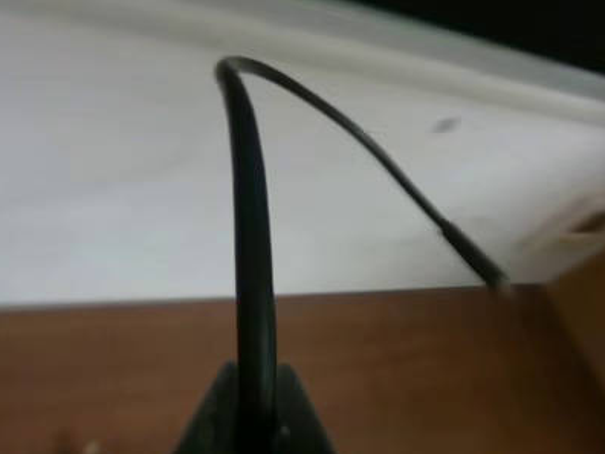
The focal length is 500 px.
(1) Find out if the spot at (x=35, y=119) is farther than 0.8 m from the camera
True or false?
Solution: false
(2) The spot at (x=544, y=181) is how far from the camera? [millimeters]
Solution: 615 mm
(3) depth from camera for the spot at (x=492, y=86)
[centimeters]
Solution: 44 cm
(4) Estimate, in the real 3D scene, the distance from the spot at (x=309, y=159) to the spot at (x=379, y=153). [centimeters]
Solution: 7 cm
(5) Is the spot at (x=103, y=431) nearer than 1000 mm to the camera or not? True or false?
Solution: true
